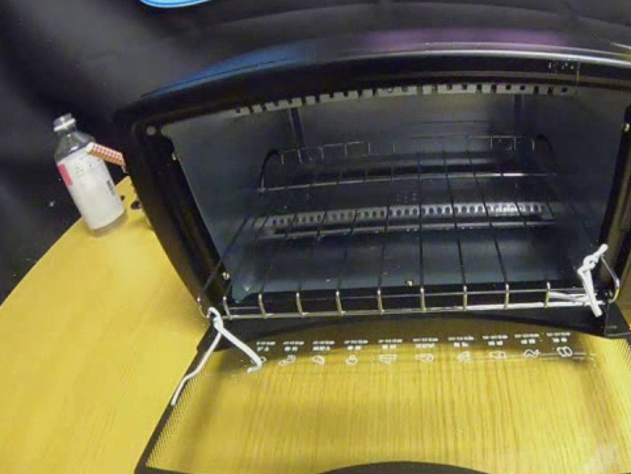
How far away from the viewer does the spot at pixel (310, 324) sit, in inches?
10.2
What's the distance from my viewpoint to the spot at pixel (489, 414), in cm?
19.9
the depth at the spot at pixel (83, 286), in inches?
17.1
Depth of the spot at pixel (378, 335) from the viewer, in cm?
27.3
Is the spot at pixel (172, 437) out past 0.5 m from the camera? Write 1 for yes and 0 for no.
0
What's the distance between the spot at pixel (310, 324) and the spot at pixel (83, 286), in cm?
31.5
